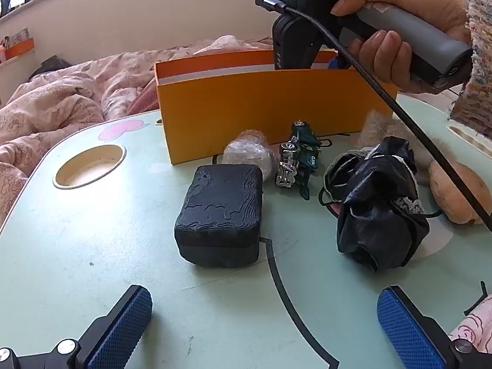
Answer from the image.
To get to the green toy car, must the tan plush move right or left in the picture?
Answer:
left
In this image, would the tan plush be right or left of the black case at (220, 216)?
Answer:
right
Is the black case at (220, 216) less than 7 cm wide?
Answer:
yes
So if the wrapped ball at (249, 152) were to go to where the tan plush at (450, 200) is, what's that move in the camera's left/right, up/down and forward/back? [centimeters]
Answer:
14.4 cm to the right, 3.2 cm down, 2.1 cm back
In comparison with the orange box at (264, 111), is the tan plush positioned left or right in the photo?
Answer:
right
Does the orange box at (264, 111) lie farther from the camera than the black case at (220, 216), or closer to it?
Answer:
farther
